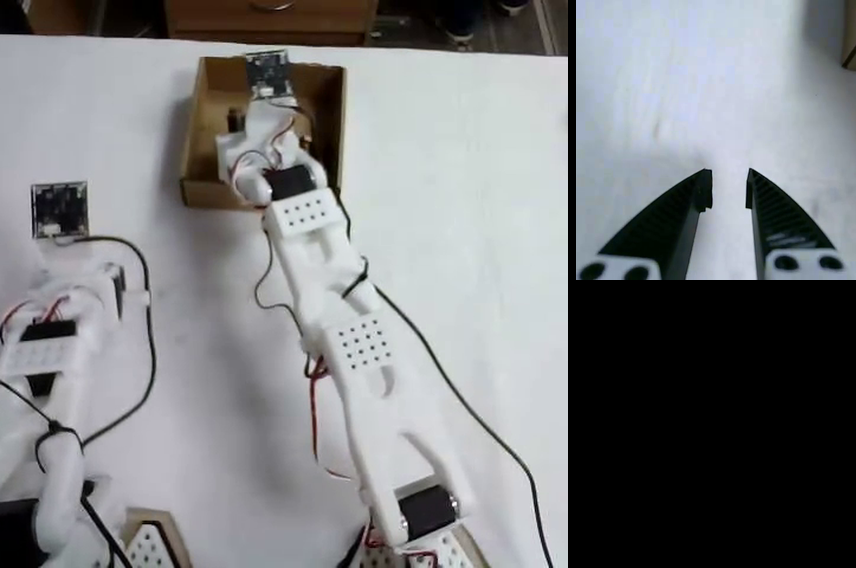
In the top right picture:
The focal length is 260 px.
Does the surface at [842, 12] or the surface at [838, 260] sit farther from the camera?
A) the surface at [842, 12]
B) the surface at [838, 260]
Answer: A
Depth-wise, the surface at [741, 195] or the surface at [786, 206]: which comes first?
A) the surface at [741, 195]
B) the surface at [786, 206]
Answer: B
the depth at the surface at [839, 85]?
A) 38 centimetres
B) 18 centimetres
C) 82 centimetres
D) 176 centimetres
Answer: B
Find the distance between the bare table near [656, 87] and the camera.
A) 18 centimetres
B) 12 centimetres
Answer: A
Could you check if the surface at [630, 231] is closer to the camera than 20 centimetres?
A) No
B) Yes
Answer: B
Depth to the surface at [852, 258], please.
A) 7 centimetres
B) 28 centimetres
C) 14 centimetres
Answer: C
